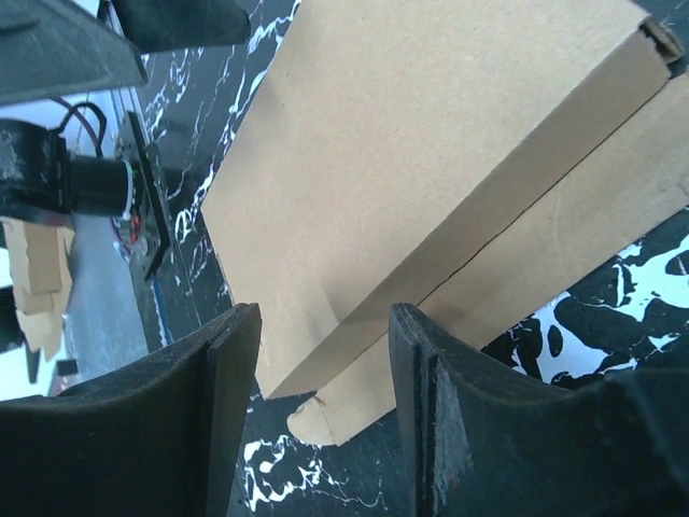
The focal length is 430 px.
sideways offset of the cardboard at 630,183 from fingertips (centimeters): 9.0 to the right
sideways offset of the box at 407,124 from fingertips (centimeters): 3.0 to the right
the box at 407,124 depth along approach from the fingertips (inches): 1.7
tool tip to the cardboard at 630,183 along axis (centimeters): 1.0
